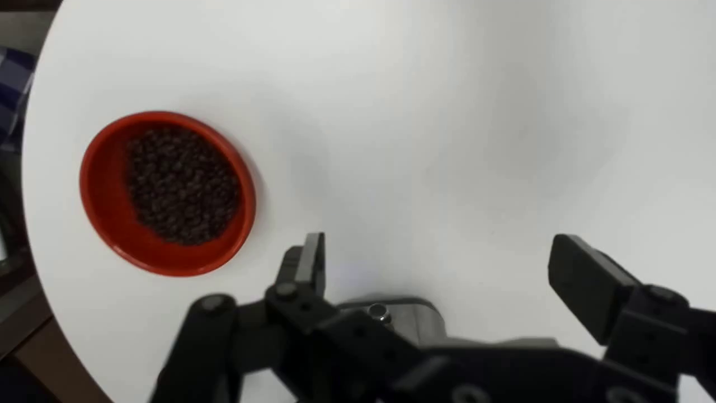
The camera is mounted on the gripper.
Input: Taking 100 cm as the threshold, is the toaster at (422, 324) beyond it from the camera? Answer yes or no.
Output: No
Input: 20 cm: is the surface at (135, 126) farther than that from the camera? Answer yes or no.
Output: Yes
Input: Give me the range from the camera to the surface at (467, 324).
Output: From the viewpoint of this photo, the surface at (467, 324) is 50.3 cm away.
Input: Do you think the surface at (554, 366) or the surface at (79, 21) is closer to the camera?
Output: Of the surface at (79, 21) and the surface at (554, 366), the one nearer the lens is the surface at (554, 366).
